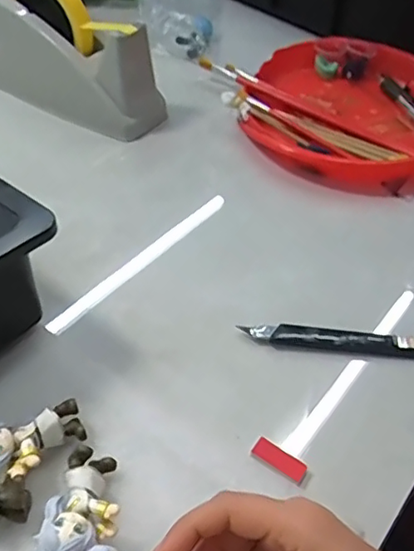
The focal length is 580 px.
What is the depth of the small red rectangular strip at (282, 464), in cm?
35.0
